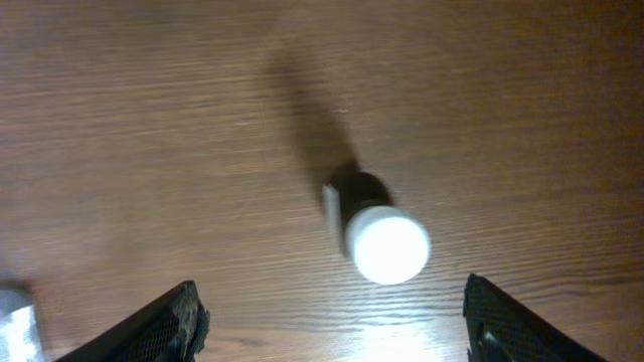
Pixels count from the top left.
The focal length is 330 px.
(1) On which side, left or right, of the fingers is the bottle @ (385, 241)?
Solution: right
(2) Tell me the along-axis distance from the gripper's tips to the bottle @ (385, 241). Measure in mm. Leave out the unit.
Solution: 37
